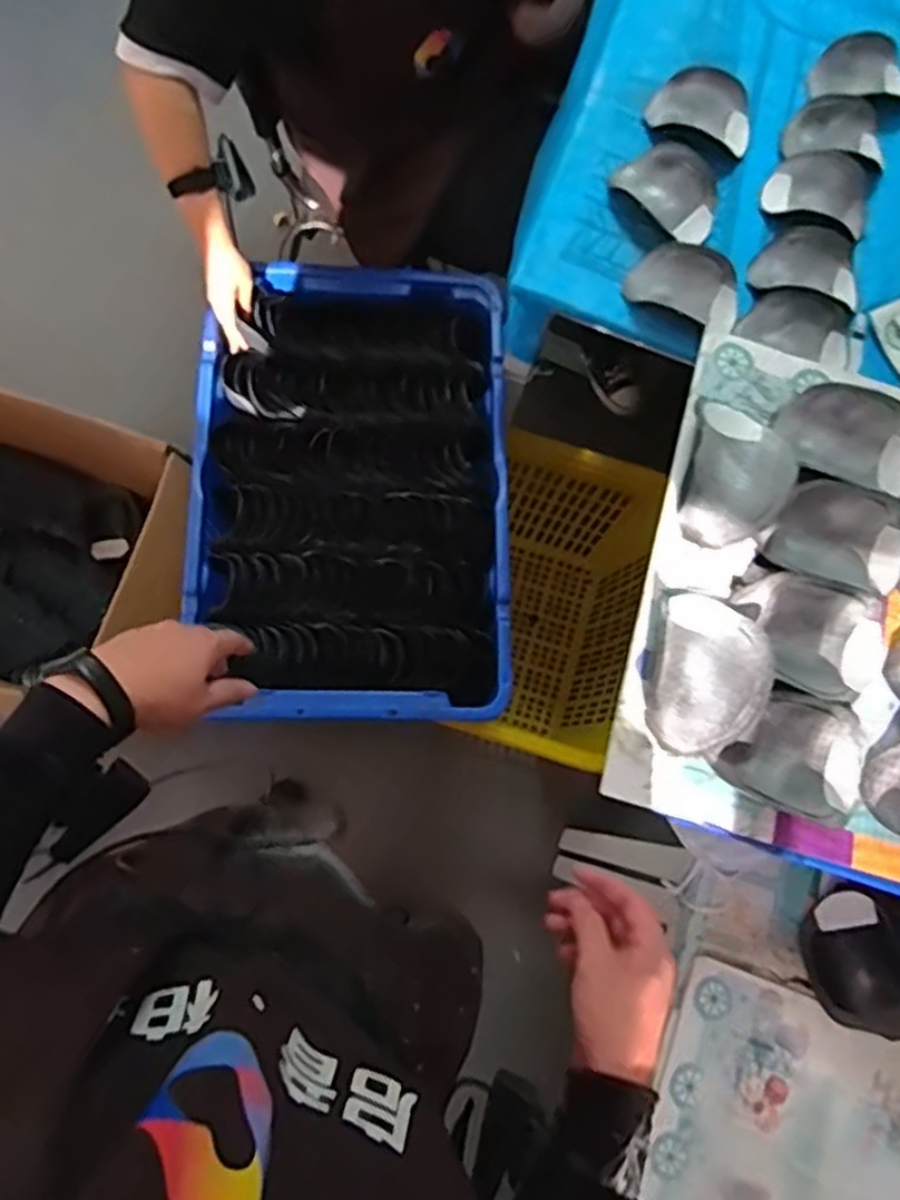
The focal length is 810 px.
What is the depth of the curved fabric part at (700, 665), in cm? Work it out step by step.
Edge pixels: (709, 596), (709, 758)
Physical span: about 14.2 cm
Span in pixels = 758 - 596 = 162 px
Depth = focal length * physical span / span in pixels = 810 * 14.2 / 162 = 71.0 cm
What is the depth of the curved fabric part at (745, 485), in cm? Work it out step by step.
Edge pixels: (720, 404), (720, 548)
Physical span: about 13.4 cm
Span in pixels = 548 - 404 = 144 px
Depth = focal length * physical span / span in pixels = 810 * 13.4 / 144 = 75.4 cm
